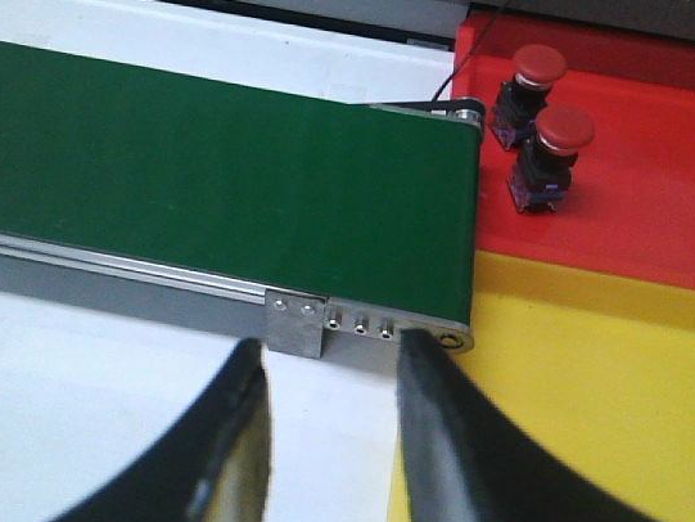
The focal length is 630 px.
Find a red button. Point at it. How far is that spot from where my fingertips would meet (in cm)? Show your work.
Where the fingertips would meet: at (343, 384), depth: about 11.7 cm
Red button: at (538, 63), depth: about 45.3 cm
Forward = object depth - fingertip depth = 45.3 - 11.7 = 33.6 cm
Right of the fingertips: about 14.8 cm
Down from the fingertips: about -13.6 cm
Total distance = sqrt(forward^2 + right^2 + down^2) = sqrt(33.6^2 + 14.8^2 + (-13.6)^2) = 39.2 cm
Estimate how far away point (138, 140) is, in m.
0.395
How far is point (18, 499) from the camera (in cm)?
33.3
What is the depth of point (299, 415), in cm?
36.8
